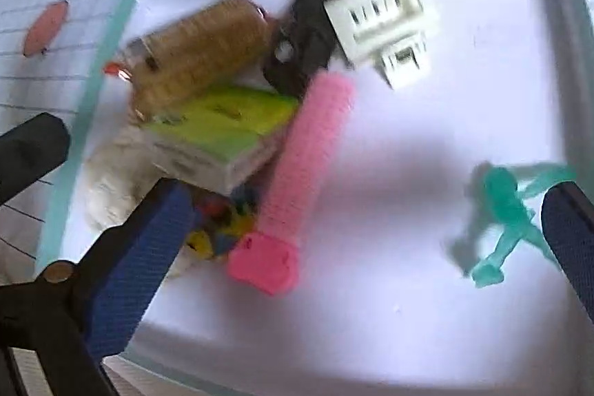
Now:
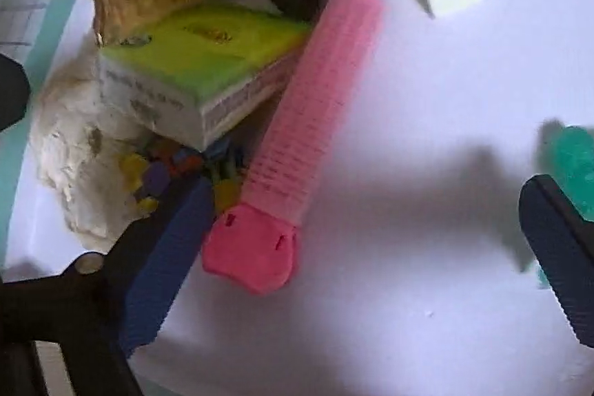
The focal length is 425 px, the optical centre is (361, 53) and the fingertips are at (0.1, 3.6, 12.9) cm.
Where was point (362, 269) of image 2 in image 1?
[345, 277]
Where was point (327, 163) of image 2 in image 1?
[317, 199]
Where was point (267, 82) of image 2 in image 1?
[270, 145]
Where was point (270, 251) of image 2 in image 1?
[279, 265]
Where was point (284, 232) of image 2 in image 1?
[288, 251]
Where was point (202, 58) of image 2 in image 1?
[223, 131]
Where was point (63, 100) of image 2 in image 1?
[109, 161]
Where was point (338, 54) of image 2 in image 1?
[321, 122]
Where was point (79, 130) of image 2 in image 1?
[123, 184]
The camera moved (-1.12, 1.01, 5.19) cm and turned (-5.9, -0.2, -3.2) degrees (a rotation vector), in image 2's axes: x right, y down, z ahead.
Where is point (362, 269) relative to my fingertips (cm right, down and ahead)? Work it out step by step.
In image 1: (345, 277)
Lens distortion: too large to triangulate
Estimated depth ≈ 12.7 cm
Right of the camera ≈ 0.0 cm
Down from the camera ≈ 7.1 cm
From the fingertips = (right, down, depth) − fingertips = (0.0, 7.1, 12.7) − (0.1, 3.6, 12.9) = (-0.1, 3.5, -0.2) cm
If I closed now, would that point be between the fingertips? no
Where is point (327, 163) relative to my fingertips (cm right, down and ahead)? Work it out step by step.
In image 1: (317, 199)
Lens distortion: too large to triangulate
Estimated depth ≈ 14.5 cm
Right of the camera = (x − centre x) × depth ÷ focal length = (327 − 361) × 14.5 ÷ 425 = -1.2 cm
Down from the camera = (y − centre y) × depth ÷ focal length = (163 − 53) × 14.5 ÷ 425 = 3.8 cm
From the fingertips = (right, down, depth) − fingertips = (-1.2, 3.8, 14.5) − (0.1, 3.6, 12.9) = (-1.3, 0.2, 1.6) cm
If I closed now, would that point be between the fingertips? maybe
